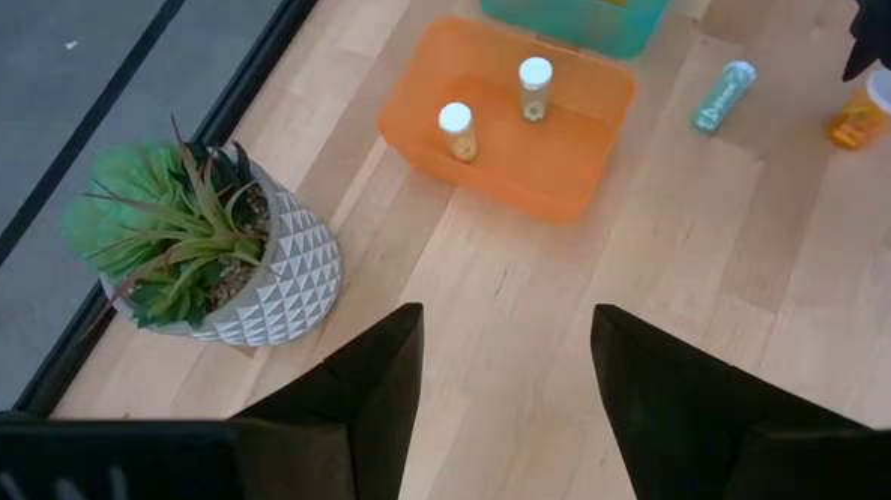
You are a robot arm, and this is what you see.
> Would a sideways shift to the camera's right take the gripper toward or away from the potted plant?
Away from
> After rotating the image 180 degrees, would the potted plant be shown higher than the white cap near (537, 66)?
Yes
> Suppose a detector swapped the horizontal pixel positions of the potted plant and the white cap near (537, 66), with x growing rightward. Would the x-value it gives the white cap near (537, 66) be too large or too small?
Too small
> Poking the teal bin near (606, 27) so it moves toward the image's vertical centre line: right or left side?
Right
